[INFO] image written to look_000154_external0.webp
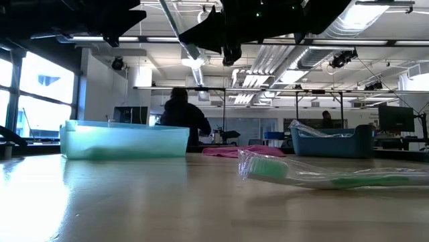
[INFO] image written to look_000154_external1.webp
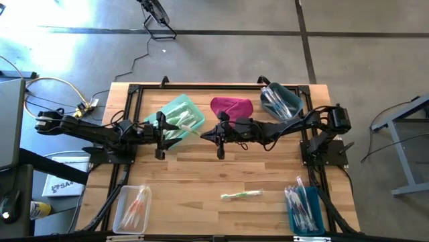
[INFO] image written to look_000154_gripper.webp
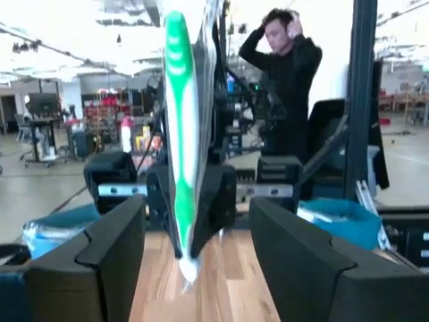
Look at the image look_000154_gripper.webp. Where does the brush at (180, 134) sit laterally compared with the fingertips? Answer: Laterally, the brush at (180, 134) lies away from the gripper tips by 0.3 in to the left.
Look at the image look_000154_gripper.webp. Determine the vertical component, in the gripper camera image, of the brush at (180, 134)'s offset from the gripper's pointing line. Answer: To bring the jaws onto the brush at (180, 134) vertically in the wrist view, the gripper should travel 0.9 in up.
